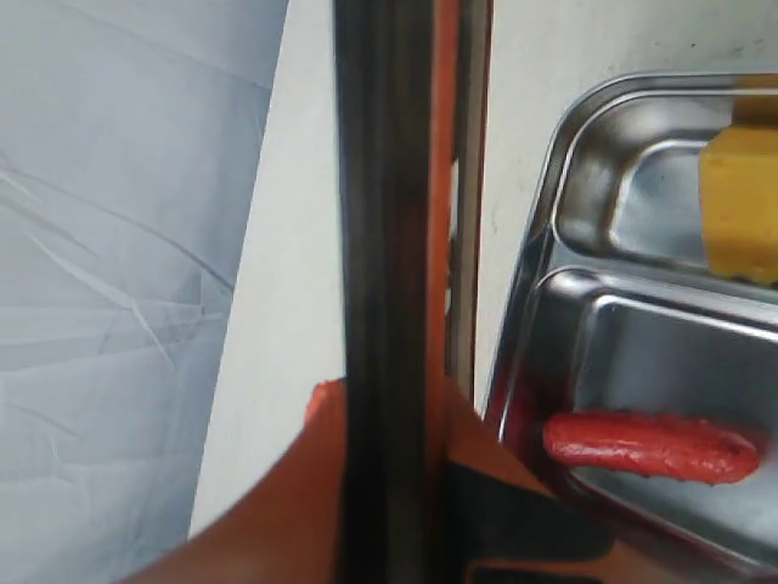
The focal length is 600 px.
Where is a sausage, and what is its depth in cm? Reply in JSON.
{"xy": [650, 445], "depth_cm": 27.3}
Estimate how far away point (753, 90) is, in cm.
24.8
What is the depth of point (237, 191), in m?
0.607
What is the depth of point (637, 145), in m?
0.316
